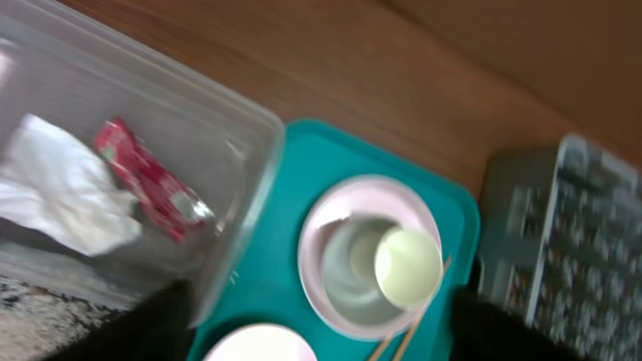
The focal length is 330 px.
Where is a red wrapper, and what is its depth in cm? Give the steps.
Location: (145, 179)
Opposite edges: (99, 131), (194, 228)
Size in pixels = √((194 − 99)² + (228 − 131)²) = 136 px
True size ≈ 12.8 cm
Depth = focal length × true size / size in pixels = 330 × 12.8 / 136 = 31.1 cm
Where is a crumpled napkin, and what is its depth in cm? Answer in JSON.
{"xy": [60, 191], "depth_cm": 28.1}
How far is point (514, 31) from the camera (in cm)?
52.2
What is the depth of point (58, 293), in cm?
30.2
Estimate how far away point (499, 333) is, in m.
0.07
